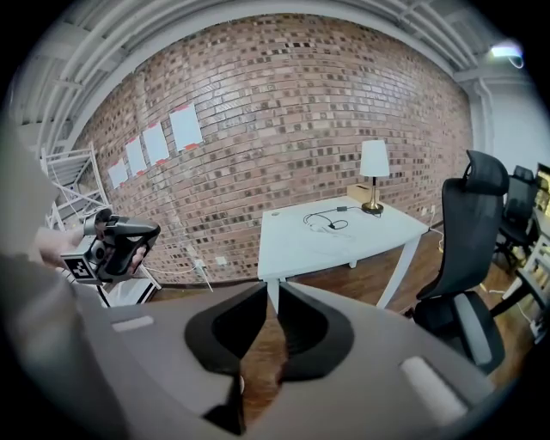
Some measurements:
> Assess if the surface at 344,299 is at a larger distance from the camera than the surface at 267,147. Reply YES or NO.
NO
> farther from camera: the surface at 209,273 than the surface at 271,203? Reply YES or NO.
YES
> Work out how far the surface at 377,150 is from the camera's viewpoint. Give it in millimeters. Roughly is fine. Tell me briefly.
486 mm from the camera.
